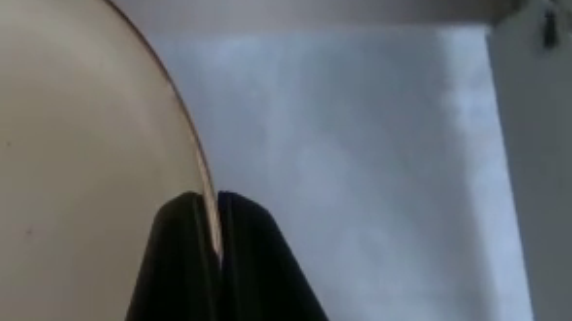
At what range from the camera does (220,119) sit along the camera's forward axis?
69.0 cm

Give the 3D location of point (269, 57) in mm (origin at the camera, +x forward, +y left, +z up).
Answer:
(694, 21, 107)

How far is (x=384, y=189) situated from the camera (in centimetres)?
69.1

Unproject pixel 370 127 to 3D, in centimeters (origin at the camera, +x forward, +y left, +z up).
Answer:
(69.3, -8.3, 3.2)

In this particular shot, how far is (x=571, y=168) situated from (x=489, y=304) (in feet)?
0.80

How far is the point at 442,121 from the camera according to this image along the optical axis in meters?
0.69

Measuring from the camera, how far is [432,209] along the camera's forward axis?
27.20 inches

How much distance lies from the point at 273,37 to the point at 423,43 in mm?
151

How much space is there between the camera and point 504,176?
691 mm

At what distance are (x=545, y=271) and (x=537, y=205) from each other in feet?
0.18

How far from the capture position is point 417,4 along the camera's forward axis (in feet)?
2.05

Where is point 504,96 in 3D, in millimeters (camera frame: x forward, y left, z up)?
(578, -175, 51)

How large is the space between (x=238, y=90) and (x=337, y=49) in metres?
0.11

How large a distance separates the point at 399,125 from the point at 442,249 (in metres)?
0.14

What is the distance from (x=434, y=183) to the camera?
69.2 cm

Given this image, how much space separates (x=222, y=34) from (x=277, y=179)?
0.529 ft

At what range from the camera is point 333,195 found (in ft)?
2.26

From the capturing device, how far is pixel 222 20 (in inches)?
25.21
